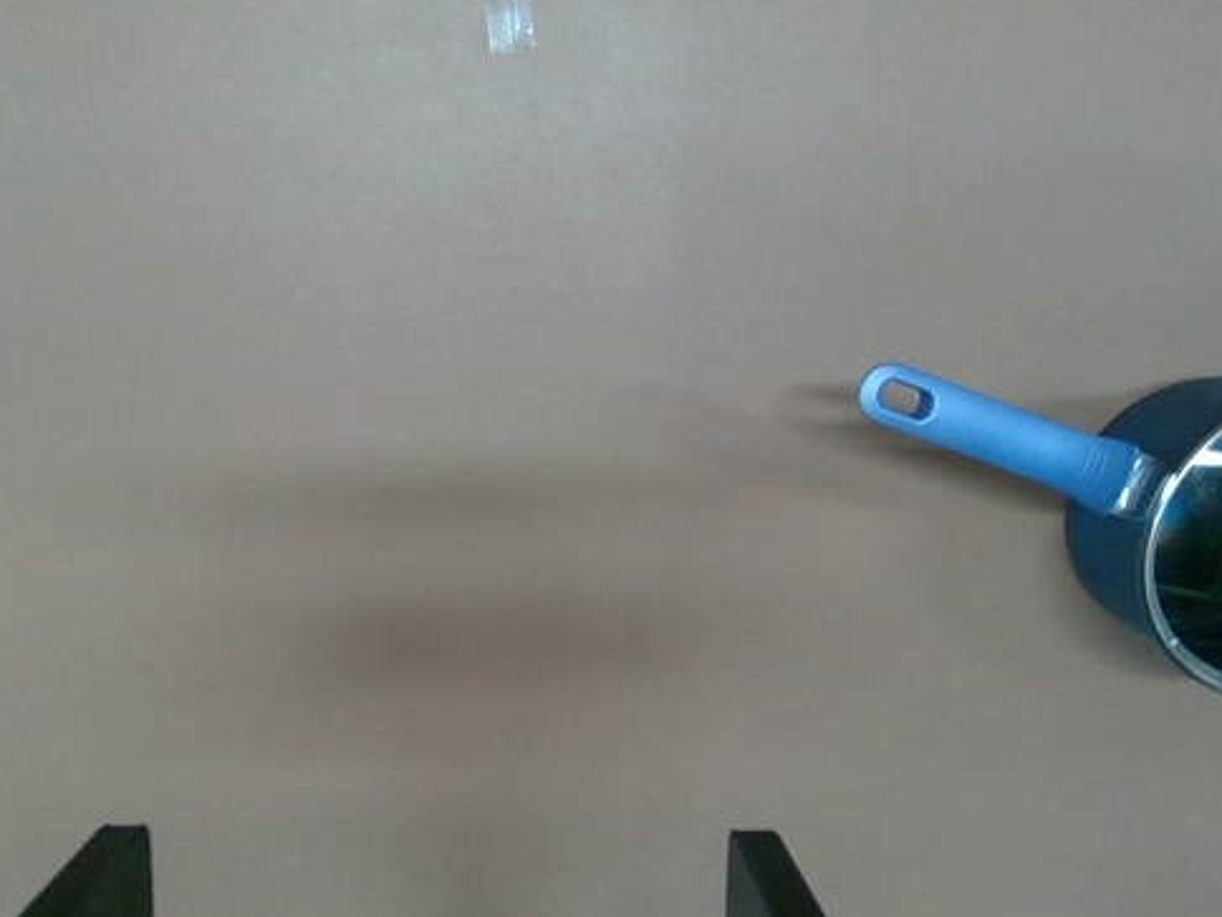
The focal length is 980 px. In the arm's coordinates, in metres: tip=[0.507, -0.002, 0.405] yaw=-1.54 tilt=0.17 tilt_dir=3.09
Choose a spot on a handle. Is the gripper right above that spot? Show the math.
Handle: at (1094, 468)
Going straight down, the gripper lands at: (495, 403)
Error right in the picture ≈ 0.301 m
Error up in the picture ≈ -0.024 m
Picture right, in the arm's axes = (cos(yaw), sin(yaw)) = (cos(-1.54), sin(-1.54)) = (0.031, -1.000)
Picture up, in the arm's axes = (-sin(yaw), cos(yaw)) = (1.000, 0.031)
Move = error right * picture right + error up * picture up = 0.301 * (0.031, -1.000) + (-0.024) * (1.000, 0.031) = (-0.015, -0.302) m
Target = tip + move = (0.507, -0.002) + (-0.015, -0.302) = (0.492, -0.304) m
Distance to move = sqrt((-0.015)^2 + (-0.302)^2) = 0.302 m
Lined up (within 0.02 m)? 0.302 >= 0.02, so no
